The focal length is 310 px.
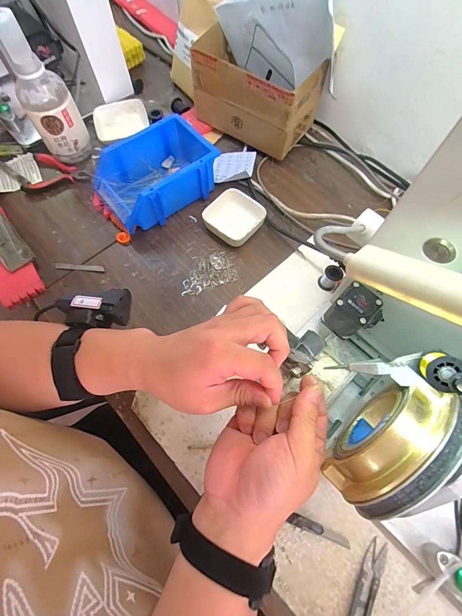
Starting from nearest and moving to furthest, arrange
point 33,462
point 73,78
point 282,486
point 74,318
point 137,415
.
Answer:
point 282,486
point 33,462
point 74,318
point 137,415
point 73,78

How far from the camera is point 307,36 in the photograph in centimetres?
47.4

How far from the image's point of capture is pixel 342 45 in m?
0.48

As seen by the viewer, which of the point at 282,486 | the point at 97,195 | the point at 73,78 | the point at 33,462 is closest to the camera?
the point at 282,486

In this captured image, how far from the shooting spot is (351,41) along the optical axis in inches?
18.56

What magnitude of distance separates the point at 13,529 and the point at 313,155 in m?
0.66

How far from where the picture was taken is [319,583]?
34.0 centimetres

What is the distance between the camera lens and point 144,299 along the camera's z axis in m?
0.47

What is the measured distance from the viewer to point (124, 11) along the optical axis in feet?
2.53

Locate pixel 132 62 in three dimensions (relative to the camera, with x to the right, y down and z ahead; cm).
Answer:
(-22.1, -55.3, 69.7)

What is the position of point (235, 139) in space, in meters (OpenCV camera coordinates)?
(0.008, -0.323, 0.592)

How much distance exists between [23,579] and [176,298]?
33.4 cm

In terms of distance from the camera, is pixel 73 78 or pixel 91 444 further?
pixel 73 78

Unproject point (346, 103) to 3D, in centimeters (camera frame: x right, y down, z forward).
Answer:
(20.2, -35.9, 54.2)

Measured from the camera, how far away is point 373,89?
20.03 inches

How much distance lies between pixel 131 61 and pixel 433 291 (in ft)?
2.71

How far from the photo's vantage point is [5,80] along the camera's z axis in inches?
24.75

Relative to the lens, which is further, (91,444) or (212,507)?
(91,444)

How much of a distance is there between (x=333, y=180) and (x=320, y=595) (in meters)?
0.60

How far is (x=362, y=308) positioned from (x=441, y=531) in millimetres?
261

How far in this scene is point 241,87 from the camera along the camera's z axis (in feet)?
1.60

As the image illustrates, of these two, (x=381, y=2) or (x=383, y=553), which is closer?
(x=383, y=553)

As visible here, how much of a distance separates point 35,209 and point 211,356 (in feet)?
1.62
